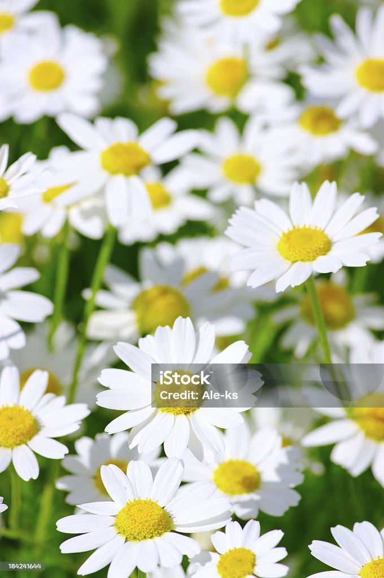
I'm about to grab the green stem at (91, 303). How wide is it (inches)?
0.1 in

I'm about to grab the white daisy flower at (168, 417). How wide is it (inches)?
1.4 in

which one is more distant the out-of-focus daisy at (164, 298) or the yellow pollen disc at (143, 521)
The out-of-focus daisy

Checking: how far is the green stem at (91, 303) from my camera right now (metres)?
0.324 m

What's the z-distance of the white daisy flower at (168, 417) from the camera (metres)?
0.268 m

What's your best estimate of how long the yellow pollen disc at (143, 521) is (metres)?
0.013 m

